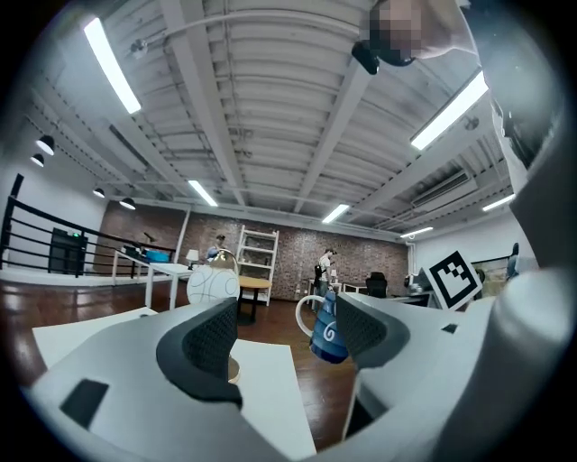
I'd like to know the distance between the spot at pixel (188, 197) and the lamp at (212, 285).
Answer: 16 feet
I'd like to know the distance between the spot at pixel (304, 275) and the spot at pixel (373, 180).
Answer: 11 feet
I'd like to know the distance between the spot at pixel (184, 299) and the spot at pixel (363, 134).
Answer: 15 feet
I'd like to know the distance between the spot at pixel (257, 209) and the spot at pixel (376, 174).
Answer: 11 feet
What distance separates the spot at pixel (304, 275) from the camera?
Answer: 14 feet
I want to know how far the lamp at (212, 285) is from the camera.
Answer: 1 foot
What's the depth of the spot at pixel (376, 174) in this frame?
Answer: 8 feet
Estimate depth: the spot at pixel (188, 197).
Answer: 13 feet
